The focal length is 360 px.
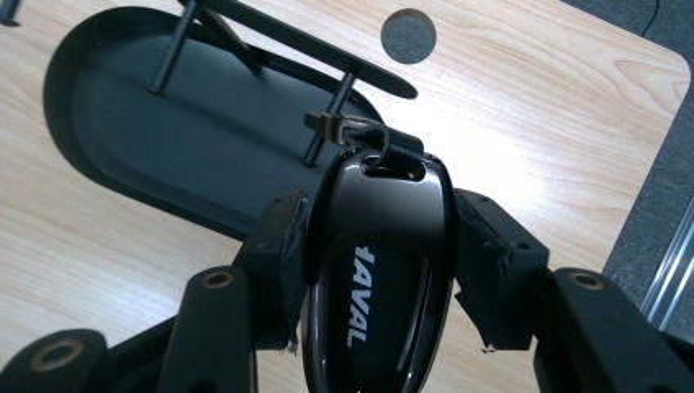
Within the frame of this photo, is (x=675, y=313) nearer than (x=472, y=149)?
No

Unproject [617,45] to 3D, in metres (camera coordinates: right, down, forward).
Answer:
(0.243, -0.135, 0.316)

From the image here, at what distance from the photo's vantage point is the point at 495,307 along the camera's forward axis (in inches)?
2.97

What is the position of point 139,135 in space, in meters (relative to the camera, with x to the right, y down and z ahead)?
(-0.186, -0.055, 0.319)

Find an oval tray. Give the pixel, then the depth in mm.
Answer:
[123,105], 318 mm

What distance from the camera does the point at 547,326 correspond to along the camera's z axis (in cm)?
6.8

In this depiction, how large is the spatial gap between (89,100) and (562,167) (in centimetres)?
43.1

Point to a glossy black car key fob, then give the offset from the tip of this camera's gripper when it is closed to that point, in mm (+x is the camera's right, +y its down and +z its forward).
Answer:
(377, 277), offset (-1, 14, -23)

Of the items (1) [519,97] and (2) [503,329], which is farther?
(1) [519,97]

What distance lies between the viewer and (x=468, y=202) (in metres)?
0.094

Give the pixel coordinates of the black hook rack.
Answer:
(328, 56)

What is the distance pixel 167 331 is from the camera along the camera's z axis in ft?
0.216

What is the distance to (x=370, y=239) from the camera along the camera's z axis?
8.7cm

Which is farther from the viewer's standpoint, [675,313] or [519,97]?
[675,313]

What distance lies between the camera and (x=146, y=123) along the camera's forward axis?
318 mm

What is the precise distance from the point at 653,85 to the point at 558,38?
9.6 centimetres

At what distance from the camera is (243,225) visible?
32.1cm

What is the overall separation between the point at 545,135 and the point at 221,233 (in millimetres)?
305

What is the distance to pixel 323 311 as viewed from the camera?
0.302ft

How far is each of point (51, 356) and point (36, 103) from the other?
1.213 ft
